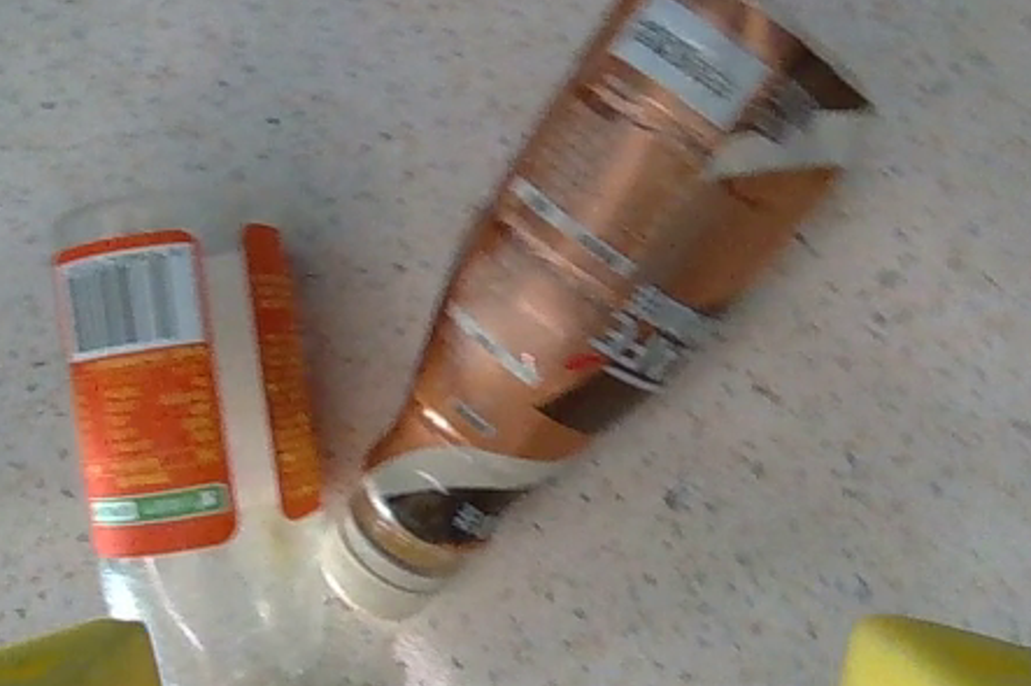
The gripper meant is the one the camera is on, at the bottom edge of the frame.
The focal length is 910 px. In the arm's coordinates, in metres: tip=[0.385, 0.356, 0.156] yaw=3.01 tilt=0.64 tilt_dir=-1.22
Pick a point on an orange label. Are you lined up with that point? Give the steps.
Orange label: at (136, 317)
Spot straight below the gripper: (683, 516)
Error right in the image ~ -0.116 m
Error up in the image ~ 0.049 m
Image right, in the arm's axes = (cos(yaw), sin(yaw)) = (cos(3.01), sin(3.01)) = (-0.991, 0.131)
Image up, in the arm's axes = (-sin(yaw), cos(yaw)) = (-0.131, -0.991)
Move = error right * image right + error up * image up = -0.116 * (-0.991, 0.131) + 0.049 * (-0.131, -0.991) = (0.109, -0.064) m
Goal = tip + move = (0.385, 0.356) + (0.109, -0.064) = (0.494, 0.292) m
Length of the move = sqrt(0.109**2 + (-0.064)**2) = 0.126 m
Lined up (within 0.02 m)? 0.126 >= 0.02, so no
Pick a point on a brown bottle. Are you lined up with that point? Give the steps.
Brown bottle: at (669, 170)
Spot straight below the gripper: (683, 516)
Error right in the image ~ 0.008 m
Error up in the image ~ 0.072 m
Image right, in the arm's axes = (cos(yaw), sin(yaw)) = (cos(3.01), sin(3.01)) = (-0.991, 0.131)
Image up, in the arm's axes = (-sin(yaw), cos(yaw)) = (-0.131, -0.991)
Move = error right * image right + error up * image up = 0.008 * (-0.991, 0.131) + 0.072 * (-0.131, -0.991) = (-0.017, -0.070) m
Goal = tip + move = (0.385, 0.356) + (-0.017, -0.070) = (0.368, 0.286) m
Length of the move = sqrt((-0.017)**2 + (-0.070)**2) = 0.072 m
Lined up (within 0.02 m)? 0.072 >= 0.02, so no
